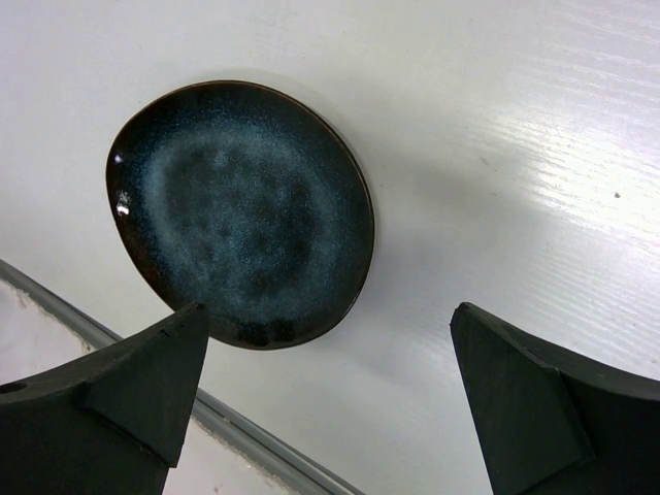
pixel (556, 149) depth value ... 0.199 m
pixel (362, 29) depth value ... 0.224 m
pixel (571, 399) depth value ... 0.076 m
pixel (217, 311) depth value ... 0.281 m
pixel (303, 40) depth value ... 0.237 m
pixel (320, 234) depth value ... 0.245 m
